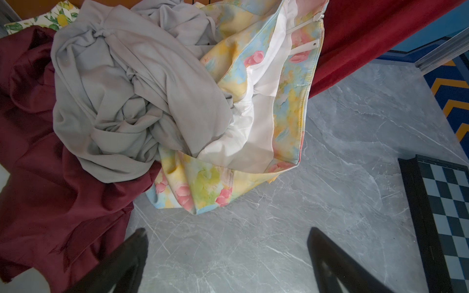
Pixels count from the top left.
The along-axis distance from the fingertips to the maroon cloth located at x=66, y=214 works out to 6.3cm.
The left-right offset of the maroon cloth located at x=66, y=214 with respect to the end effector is 16.9cm to the left.
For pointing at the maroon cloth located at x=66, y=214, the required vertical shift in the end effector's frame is down.
